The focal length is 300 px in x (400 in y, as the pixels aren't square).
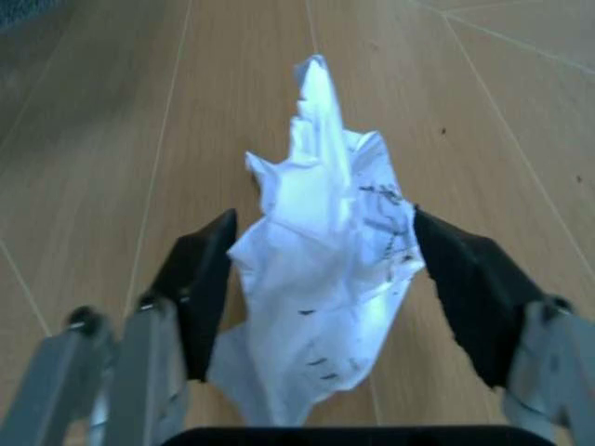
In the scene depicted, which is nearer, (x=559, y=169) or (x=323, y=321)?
(x=323, y=321)

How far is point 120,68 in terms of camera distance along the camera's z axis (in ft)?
1.03

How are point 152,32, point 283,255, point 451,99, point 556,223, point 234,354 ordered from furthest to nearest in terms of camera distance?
point 152,32, point 451,99, point 556,223, point 234,354, point 283,255

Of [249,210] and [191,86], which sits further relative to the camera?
[191,86]

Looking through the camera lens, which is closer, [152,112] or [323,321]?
[323,321]

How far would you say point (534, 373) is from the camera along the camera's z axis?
0.08 meters

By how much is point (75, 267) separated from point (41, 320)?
3.1 centimetres

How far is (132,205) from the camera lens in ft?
0.75

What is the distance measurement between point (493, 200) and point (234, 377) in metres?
0.20

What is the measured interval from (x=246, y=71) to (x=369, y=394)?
9.59 inches

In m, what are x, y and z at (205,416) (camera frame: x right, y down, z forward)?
(-0.046, 0.075, 0.154)

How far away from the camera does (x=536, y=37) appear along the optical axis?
291 millimetres

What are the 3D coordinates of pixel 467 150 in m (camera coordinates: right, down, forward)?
(0.136, -0.044, 0.232)

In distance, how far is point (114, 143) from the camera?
10.30 inches

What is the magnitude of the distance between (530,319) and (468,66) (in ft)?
0.85

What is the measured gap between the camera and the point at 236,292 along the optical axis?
18.3 cm

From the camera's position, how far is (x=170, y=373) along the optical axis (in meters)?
0.08

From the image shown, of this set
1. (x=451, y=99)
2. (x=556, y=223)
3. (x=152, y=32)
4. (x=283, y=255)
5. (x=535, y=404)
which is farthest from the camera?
(x=152, y=32)

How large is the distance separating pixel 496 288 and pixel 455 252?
1.9cm

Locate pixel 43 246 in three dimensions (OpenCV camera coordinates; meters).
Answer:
(-0.185, 0.012, 0.217)

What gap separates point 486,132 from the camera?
0.24m

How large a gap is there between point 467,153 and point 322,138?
14.9cm

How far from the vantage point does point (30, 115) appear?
0.940ft
